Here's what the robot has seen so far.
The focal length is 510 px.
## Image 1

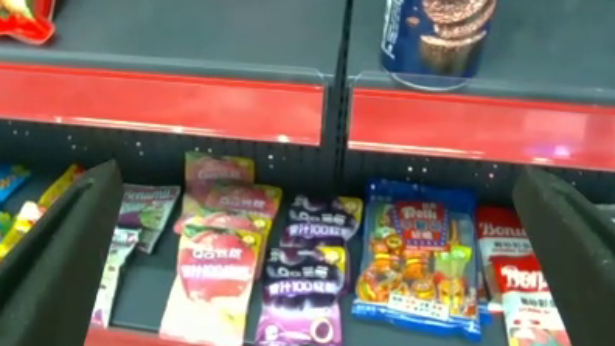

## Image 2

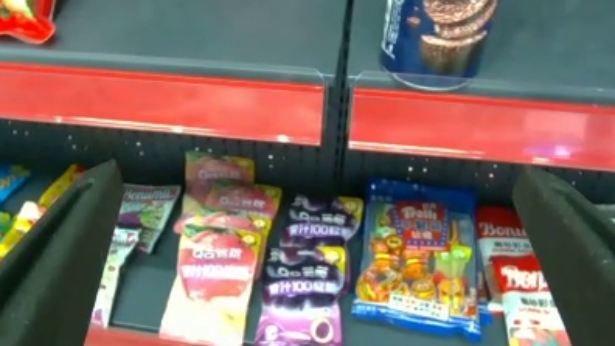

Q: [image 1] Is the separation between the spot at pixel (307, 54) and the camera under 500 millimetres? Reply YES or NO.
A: YES.
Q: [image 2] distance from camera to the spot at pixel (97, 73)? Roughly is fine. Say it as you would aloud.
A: Three hundred fifty-eight millimetres.
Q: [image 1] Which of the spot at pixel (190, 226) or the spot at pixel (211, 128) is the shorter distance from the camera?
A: The spot at pixel (211, 128).
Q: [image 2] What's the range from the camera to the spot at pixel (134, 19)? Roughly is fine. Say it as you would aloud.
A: Four hundred millimetres.
